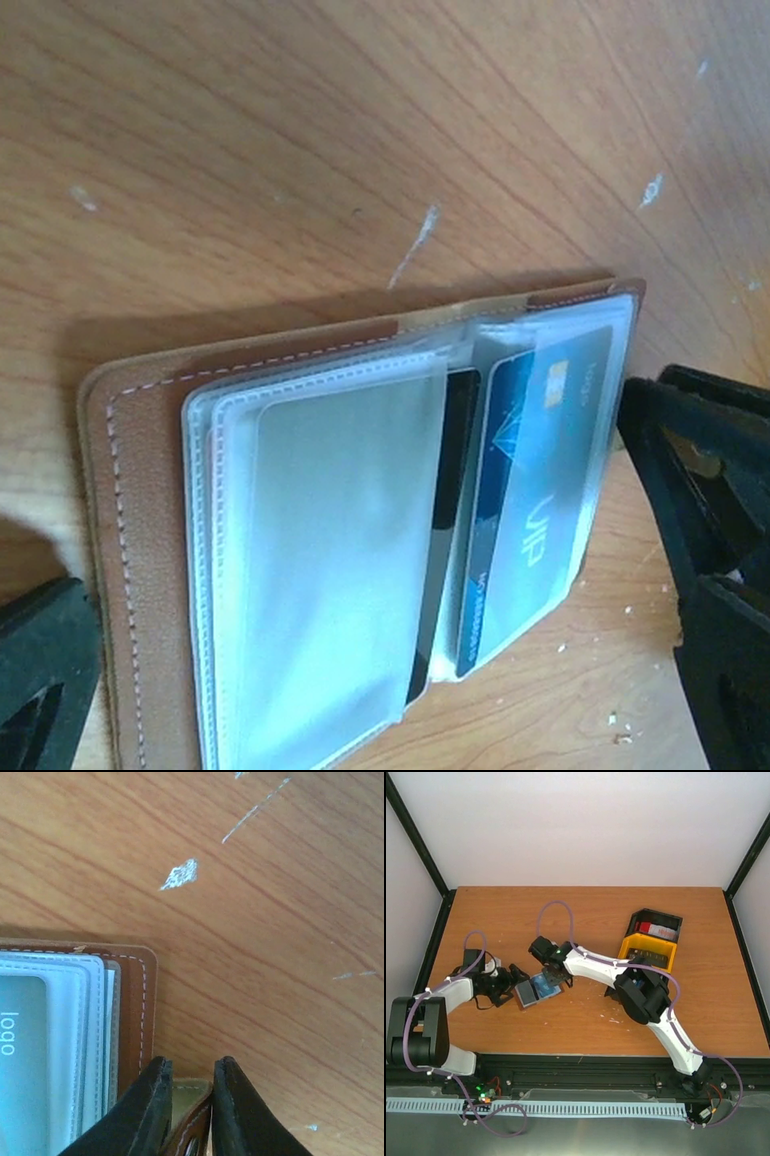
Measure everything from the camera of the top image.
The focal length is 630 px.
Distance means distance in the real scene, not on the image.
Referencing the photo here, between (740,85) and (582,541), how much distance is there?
0.16 metres

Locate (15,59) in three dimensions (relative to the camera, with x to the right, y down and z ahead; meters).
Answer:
(-0.043, -0.037, 0.071)

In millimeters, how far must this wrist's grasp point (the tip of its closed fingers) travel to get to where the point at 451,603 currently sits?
70

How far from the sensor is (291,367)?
0.355 feet

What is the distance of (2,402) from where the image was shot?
81 millimetres

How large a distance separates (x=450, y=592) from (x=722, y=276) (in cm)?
16.8

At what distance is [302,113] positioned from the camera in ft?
0.32

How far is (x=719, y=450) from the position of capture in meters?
0.17

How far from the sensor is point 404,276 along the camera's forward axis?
12.5cm

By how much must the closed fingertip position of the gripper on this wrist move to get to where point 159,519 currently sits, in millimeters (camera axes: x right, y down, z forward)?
(-35, -14, 3)

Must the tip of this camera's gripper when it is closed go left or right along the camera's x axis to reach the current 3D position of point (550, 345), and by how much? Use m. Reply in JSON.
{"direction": "right", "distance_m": 0.040}

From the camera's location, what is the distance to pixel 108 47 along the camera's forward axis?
0.253 ft

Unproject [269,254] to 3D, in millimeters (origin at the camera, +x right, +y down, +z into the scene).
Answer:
(-19, -21, 102)

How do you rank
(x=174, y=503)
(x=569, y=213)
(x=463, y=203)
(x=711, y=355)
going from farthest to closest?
(x=711, y=355)
(x=569, y=213)
(x=463, y=203)
(x=174, y=503)

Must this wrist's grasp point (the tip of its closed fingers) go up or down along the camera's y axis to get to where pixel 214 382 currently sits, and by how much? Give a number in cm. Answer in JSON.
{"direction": "up", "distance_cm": 3.6}

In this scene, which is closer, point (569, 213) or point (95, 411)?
point (95, 411)

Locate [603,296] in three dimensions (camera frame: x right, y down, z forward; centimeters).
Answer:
(6.1, -2.5, 17.6)

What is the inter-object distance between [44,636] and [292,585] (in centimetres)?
4.7

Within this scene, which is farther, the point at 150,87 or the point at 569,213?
the point at 569,213

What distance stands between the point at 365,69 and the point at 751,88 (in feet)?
0.56

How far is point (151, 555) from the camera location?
99 mm

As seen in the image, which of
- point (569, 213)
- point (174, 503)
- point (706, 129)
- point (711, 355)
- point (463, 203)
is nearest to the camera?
point (174, 503)

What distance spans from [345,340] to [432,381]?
2.2 centimetres

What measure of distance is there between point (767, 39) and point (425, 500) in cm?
19.5

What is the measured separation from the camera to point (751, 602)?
0.08 metres

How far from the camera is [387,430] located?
12.4cm

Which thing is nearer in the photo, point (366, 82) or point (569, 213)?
point (366, 82)
